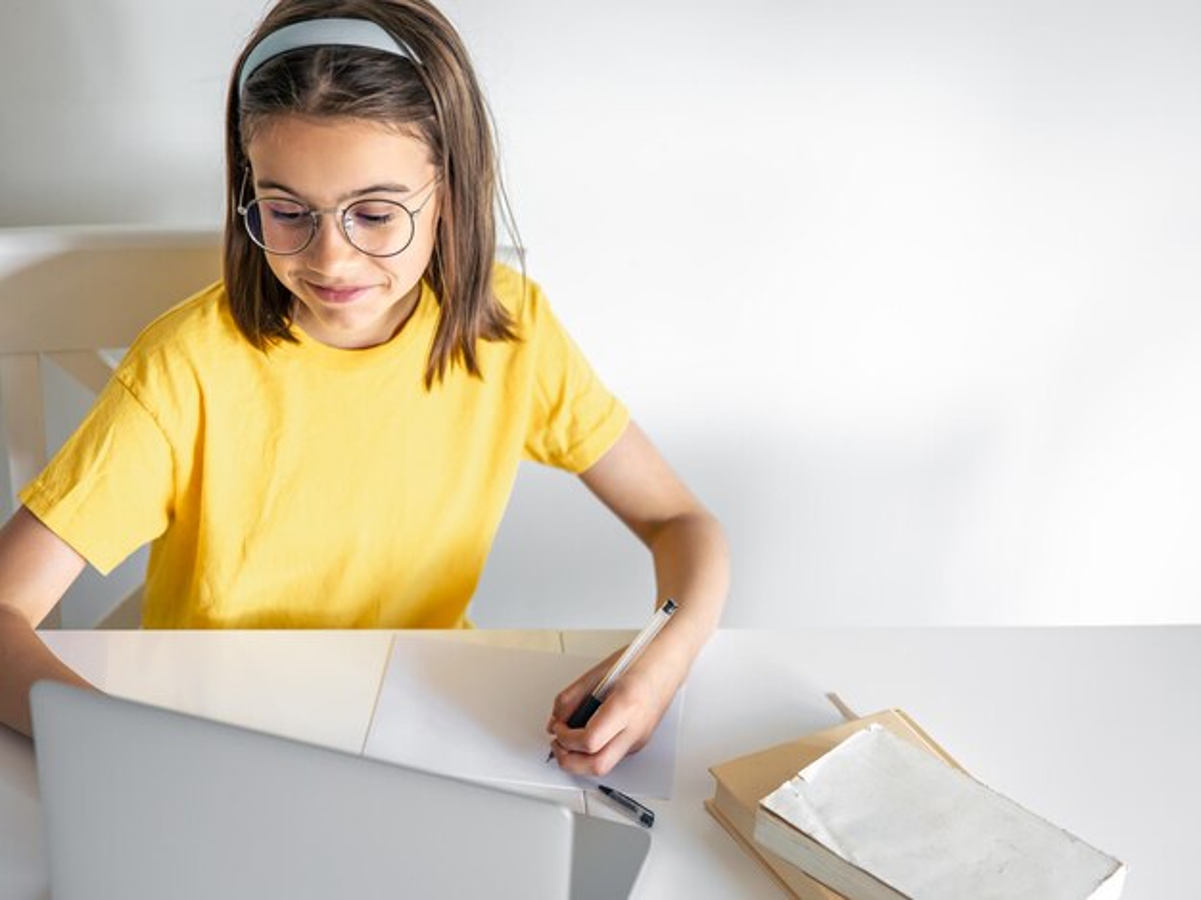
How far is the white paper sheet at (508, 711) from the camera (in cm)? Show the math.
Edge pixels: (378, 695), (676, 741)
Actual span parallel to the image plane ~ 20.6 cm
Apparent span = sqrt((676 - 378)**2 + (741 - 695)**2) = 302 px
Focal length ~ 1380 px
Distance from the camera = focal length * actual span / apparent span = 1380 * 20.6 / 302 = 94.1 cm
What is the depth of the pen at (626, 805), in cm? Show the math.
Edge pixels: (599, 785), (654, 824)
Actual span parallel to the image plane ~ 4.2 cm
Apparent span = sqrt((654 - 599)**2 + (824 - 785)**2) = 67 px
Distance from the camera = focal length * actual span / apparent span = 1380 * 4.2 / 67 = 86.5 cm
